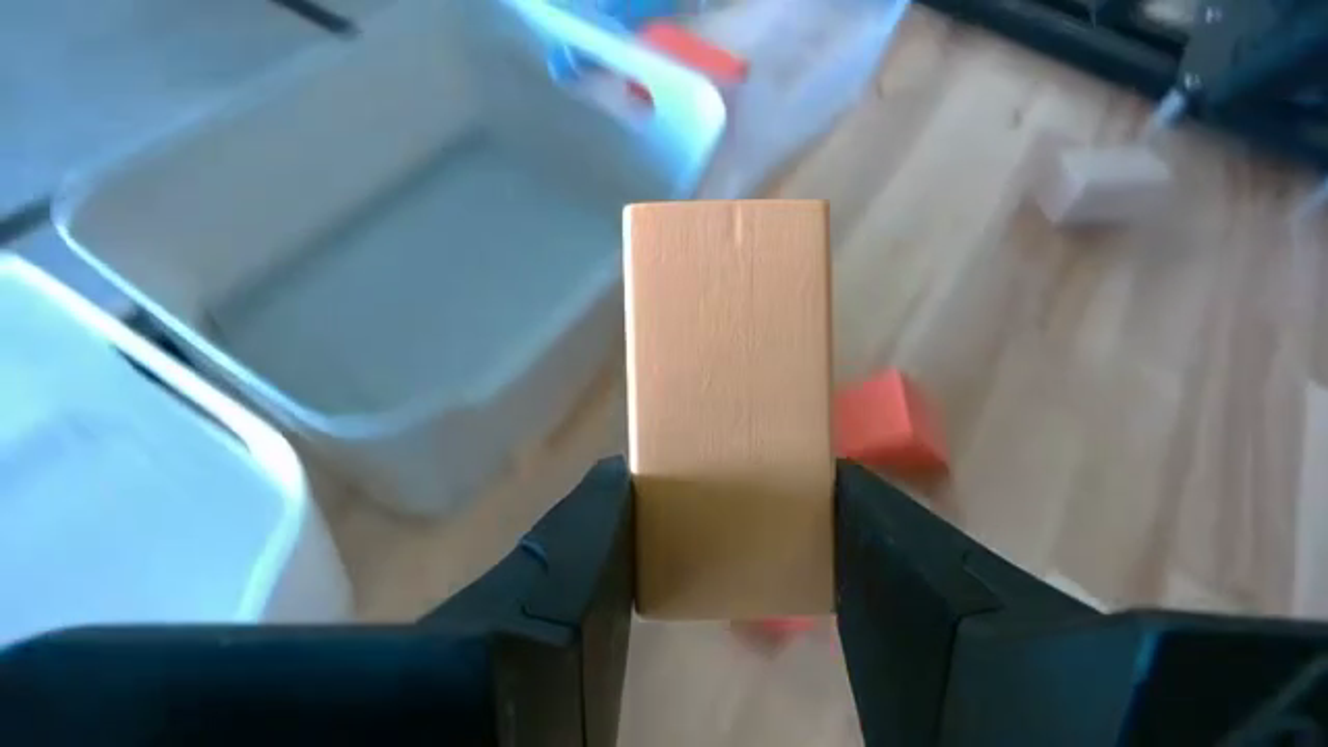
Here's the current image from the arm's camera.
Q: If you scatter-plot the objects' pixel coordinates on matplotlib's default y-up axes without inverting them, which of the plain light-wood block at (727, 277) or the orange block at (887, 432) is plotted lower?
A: The plain light-wood block.
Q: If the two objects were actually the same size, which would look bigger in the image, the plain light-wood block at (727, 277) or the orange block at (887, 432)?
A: The plain light-wood block.
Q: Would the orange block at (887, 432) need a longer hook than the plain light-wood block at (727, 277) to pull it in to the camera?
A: Yes.
